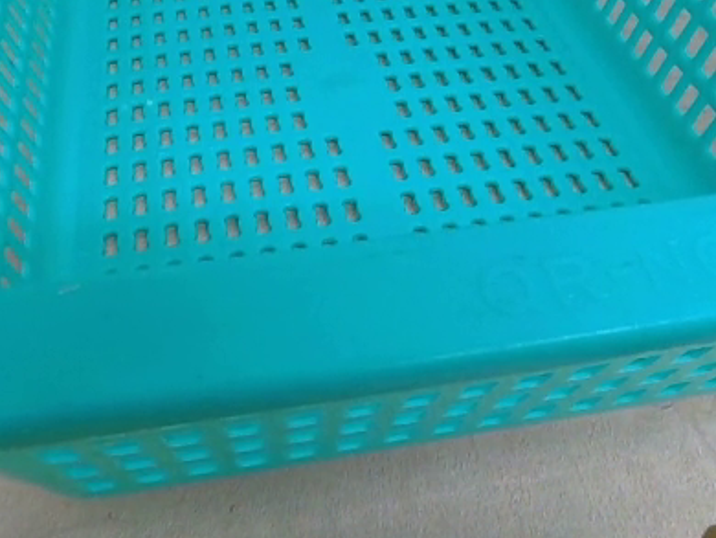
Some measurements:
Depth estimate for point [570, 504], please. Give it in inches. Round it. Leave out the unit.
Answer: 7
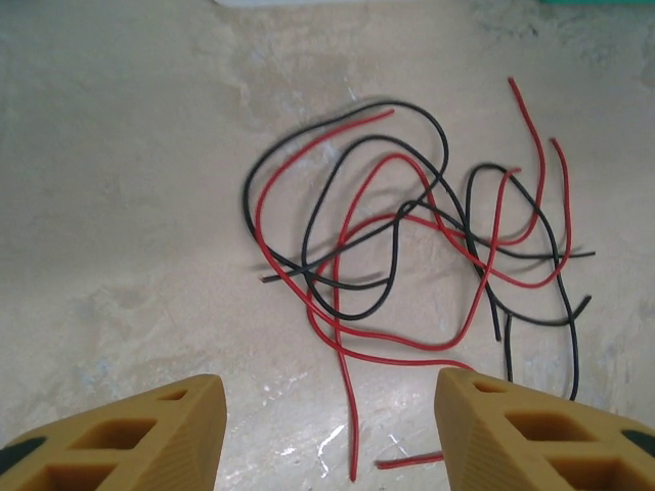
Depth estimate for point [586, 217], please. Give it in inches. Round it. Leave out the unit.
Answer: 13
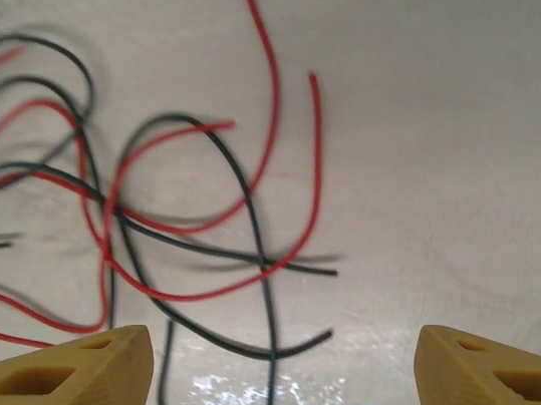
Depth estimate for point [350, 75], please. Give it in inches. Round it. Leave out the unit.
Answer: 7
